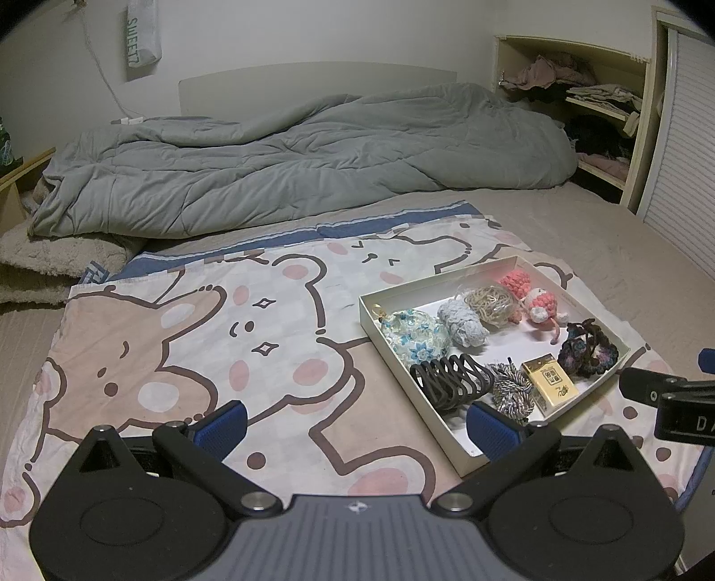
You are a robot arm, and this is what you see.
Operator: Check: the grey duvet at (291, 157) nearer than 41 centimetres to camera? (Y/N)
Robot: N
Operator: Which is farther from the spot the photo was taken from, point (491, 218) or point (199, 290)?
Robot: point (491, 218)
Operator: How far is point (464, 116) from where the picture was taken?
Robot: 105.4 centimetres
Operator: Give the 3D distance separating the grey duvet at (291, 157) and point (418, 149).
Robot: 37.1 centimetres
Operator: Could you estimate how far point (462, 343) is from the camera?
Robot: 43.2 centimetres
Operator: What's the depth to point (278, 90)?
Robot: 100.3 centimetres
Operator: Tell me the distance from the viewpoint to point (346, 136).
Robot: 91.6 centimetres
